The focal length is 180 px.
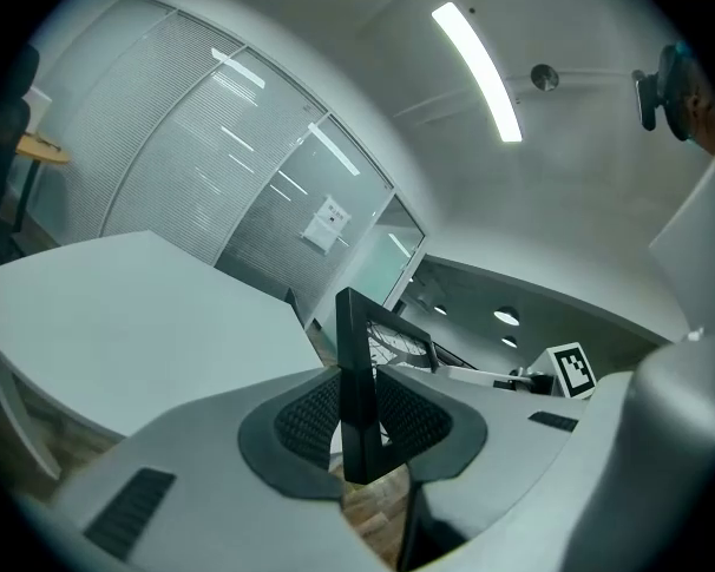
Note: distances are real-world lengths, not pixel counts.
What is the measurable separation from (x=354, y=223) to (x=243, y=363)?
5.365ft

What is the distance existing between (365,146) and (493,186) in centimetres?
195.3

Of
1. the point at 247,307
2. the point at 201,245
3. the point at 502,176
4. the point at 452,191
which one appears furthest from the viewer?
the point at 452,191

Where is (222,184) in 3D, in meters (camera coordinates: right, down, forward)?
(-1.016, -0.763, 1.037)

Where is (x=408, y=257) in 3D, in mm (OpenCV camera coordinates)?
(756, -417, 2549)

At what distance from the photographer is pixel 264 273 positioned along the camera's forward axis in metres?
1.475

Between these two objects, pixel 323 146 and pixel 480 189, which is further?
pixel 480 189

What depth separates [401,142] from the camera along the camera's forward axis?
1.717 m

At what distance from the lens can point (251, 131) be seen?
3.248 feet

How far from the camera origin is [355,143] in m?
1.479

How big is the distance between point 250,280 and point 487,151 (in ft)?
9.801

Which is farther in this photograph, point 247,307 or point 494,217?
point 494,217

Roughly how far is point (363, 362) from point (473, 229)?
2741 mm

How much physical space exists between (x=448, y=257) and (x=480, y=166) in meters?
1.351

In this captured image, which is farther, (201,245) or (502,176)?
(502,176)

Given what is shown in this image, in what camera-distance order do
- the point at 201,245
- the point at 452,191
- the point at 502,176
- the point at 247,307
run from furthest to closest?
the point at 452,191 → the point at 502,176 → the point at 201,245 → the point at 247,307

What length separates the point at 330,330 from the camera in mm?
3095

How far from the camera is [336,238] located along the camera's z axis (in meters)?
1.743

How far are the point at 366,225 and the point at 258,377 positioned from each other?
1.747m

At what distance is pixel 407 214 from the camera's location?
221.3 centimetres

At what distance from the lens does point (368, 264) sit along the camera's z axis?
2.695 metres

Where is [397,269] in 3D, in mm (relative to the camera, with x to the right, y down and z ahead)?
(577, -241, 2560)

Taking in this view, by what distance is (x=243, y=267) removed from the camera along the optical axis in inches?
53.52
